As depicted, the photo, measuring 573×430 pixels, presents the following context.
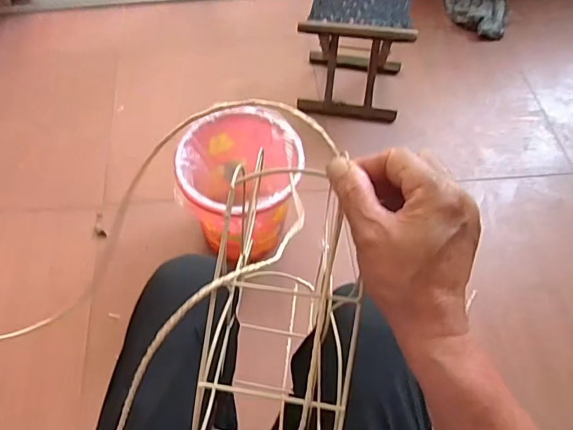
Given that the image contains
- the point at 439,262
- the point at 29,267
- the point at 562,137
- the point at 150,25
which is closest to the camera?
the point at 439,262

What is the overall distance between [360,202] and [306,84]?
1.036 meters

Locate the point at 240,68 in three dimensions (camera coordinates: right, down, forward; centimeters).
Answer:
(-14.2, -42.9, 129.7)

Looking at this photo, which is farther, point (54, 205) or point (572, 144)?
point (572, 144)

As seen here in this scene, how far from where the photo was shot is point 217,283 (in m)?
0.330

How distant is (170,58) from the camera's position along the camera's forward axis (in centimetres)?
131.4

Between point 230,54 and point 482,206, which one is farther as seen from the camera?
point 230,54

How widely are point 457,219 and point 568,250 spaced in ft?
3.044

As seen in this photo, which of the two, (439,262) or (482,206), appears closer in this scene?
(439,262)

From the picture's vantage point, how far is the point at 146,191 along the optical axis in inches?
42.03

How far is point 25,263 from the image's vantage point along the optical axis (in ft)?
3.124

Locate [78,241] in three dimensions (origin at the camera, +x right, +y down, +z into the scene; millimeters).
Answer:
(-497, 63, 992)

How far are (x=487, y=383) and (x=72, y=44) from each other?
1469 mm

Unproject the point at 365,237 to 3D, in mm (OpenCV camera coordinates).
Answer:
(50, 15, 297)

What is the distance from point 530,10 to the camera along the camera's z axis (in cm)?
142.9

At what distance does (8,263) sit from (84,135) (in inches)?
16.48

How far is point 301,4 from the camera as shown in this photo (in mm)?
1397

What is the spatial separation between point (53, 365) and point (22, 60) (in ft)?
3.198

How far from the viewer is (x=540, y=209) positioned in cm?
110.8

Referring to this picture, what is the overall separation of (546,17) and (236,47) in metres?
0.931

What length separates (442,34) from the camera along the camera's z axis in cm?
137.5

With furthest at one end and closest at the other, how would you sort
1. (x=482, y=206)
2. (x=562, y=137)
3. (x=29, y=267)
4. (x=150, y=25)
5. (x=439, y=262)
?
(x=150, y=25)
(x=562, y=137)
(x=482, y=206)
(x=29, y=267)
(x=439, y=262)

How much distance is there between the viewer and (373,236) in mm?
295
